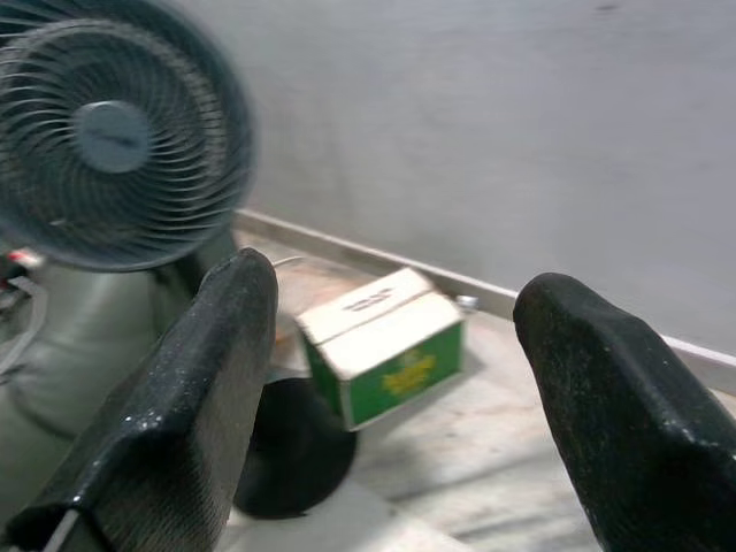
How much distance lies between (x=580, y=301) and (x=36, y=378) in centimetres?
72.2

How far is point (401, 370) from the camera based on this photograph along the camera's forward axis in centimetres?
88.6

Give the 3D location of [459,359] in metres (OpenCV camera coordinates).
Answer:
(0.190, 0.187, 0.969)

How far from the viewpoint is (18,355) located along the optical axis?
24.09 inches

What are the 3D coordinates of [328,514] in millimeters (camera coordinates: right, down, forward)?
(-72, 442, 834)

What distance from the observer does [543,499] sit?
806mm

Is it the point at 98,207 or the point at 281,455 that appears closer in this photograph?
the point at 98,207

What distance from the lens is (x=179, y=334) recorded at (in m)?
0.067

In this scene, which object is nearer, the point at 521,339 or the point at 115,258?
the point at 521,339

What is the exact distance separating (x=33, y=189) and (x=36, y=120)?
58 mm

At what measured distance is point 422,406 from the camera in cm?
95.7

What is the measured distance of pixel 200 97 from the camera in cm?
43.3

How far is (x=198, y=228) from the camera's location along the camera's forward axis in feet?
1.503

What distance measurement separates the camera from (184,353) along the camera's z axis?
63 mm

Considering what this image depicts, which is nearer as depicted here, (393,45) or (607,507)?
(607,507)

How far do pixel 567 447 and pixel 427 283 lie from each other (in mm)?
902

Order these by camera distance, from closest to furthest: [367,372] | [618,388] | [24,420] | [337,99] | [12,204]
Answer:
[618,388] < [12,204] < [24,420] < [367,372] < [337,99]

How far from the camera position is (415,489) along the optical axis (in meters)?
0.843

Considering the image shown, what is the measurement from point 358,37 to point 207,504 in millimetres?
931

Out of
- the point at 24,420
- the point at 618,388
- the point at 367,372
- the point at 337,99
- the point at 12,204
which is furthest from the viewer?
the point at 337,99

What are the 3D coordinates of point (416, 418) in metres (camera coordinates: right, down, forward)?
(0.098, 0.301, 0.940)

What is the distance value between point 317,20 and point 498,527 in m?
0.979

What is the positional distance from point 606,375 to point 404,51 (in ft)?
2.889
